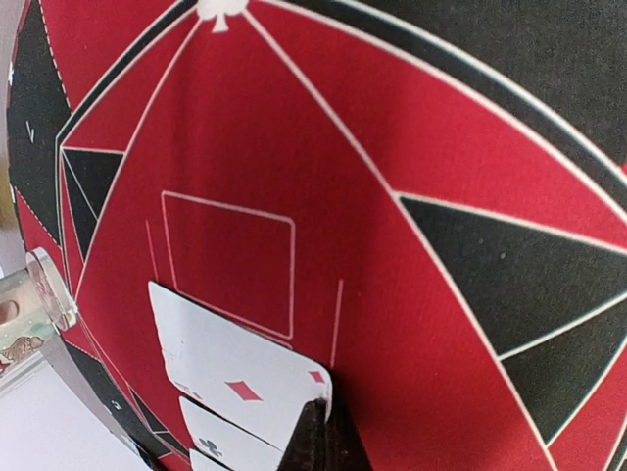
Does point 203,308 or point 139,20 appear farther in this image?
point 203,308

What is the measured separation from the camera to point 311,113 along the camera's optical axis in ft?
0.200

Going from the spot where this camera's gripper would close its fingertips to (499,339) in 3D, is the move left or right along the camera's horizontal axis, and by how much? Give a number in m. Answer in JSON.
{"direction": "right", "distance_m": 0.036}

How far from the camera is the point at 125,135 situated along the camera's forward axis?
0.285 feet

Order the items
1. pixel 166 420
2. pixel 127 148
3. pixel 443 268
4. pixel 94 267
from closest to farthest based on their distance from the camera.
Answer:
pixel 443 268 < pixel 127 148 < pixel 94 267 < pixel 166 420

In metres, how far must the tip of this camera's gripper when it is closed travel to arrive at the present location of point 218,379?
0.043

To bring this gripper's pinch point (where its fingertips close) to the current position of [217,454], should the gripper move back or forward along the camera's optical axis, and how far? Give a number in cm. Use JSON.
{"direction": "forward", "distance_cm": 5.3}

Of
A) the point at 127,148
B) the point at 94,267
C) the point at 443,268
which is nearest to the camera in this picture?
the point at 443,268

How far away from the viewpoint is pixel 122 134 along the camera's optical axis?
87mm

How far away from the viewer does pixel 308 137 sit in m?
0.063

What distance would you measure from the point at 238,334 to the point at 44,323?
10.17 inches

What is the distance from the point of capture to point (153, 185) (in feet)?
0.291

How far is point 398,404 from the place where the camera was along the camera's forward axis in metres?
0.080

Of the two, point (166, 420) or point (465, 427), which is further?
point (166, 420)

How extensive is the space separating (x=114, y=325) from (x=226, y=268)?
105 millimetres

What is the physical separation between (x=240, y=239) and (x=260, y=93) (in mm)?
36

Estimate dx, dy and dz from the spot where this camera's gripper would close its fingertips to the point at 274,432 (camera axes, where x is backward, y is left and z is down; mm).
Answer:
(-17, 19, 18)

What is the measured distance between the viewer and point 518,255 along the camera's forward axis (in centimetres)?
5.4

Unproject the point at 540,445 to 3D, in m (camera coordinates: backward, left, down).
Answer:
(-0.066, -0.060, 0.056)

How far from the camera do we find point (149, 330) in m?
0.125

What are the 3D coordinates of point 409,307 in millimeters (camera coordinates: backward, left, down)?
(-68, -18, 13)

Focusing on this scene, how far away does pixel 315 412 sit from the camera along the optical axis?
0.269ft

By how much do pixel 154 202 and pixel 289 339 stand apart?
5.7 cm

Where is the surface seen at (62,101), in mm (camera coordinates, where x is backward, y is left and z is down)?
(-99, 109, -60)

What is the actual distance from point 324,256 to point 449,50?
0.159ft

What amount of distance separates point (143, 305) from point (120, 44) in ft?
0.318
